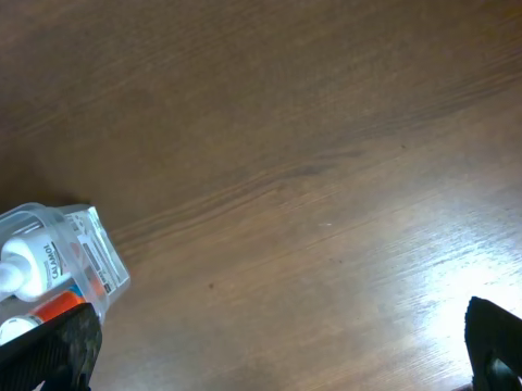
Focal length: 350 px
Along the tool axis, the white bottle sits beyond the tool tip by 179 mm.
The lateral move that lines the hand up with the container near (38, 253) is 211 mm to the left.
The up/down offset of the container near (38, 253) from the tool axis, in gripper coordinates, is 110 mm down.
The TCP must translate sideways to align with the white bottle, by 213 mm to the left.
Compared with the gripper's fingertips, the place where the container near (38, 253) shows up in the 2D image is higher.
